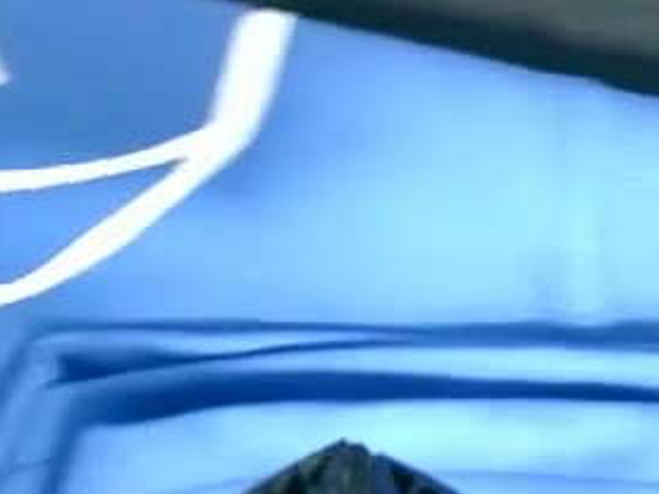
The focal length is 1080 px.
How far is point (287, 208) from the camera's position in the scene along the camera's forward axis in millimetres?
167

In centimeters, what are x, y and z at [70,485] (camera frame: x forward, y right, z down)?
(17.3, -4.1, 3.8)

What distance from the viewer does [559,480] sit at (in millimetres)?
164

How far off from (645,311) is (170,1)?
0.280 feet

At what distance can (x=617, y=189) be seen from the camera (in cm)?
16.1

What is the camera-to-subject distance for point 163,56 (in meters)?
0.166

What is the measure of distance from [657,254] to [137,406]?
3.33 inches

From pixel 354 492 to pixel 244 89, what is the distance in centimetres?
7.0

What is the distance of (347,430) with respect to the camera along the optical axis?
0.165 metres

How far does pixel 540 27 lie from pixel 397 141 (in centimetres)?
2.9

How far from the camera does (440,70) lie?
6.41 inches

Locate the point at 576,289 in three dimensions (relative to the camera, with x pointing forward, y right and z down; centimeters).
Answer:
(16.6, 3.8, 0.7)

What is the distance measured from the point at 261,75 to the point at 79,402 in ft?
0.195

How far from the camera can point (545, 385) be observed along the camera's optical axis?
0.543 ft

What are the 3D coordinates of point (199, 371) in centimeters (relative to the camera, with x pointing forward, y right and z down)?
(17.1, -2.0, 2.0)

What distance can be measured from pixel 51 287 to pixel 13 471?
0.031 m

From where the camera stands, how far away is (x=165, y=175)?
16.9cm

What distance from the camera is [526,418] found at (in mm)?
165
